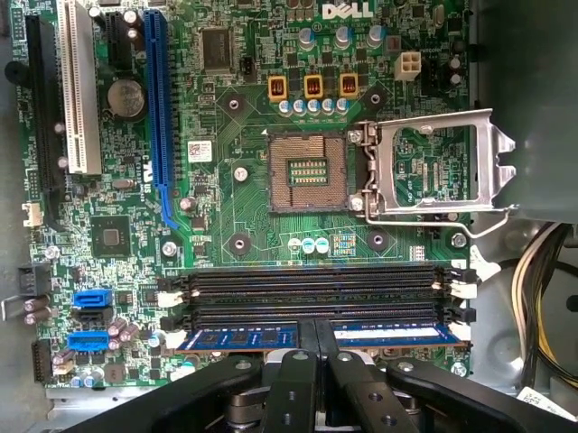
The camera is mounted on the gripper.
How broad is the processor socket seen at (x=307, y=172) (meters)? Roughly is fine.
About 0.04 m.

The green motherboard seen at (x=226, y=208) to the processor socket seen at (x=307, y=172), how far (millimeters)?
About 48 mm.

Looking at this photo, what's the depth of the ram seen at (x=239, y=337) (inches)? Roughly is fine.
About 7 in.

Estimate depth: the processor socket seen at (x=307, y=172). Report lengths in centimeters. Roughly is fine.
About 19 cm.

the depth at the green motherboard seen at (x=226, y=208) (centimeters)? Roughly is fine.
About 19 cm.

